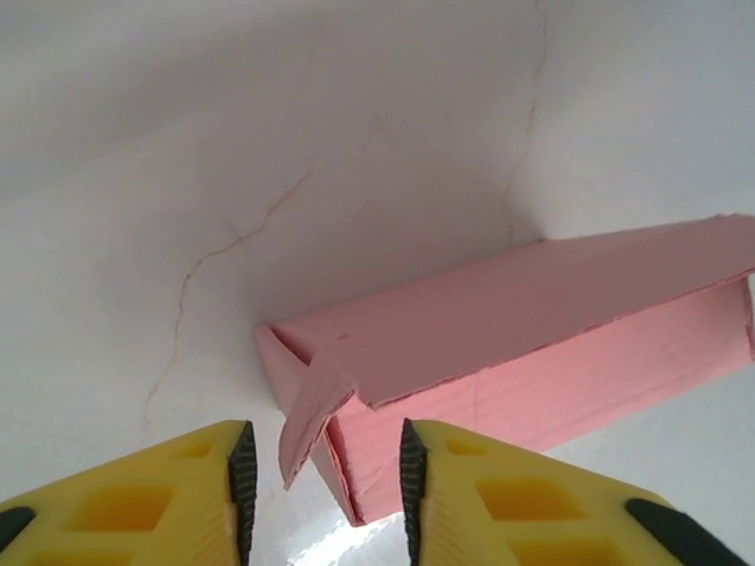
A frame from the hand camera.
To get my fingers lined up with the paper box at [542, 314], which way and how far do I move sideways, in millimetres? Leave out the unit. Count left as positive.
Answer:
-58
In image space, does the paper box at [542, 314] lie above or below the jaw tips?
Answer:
above
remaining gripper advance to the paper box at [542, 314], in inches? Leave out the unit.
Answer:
2
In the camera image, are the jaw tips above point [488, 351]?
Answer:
no
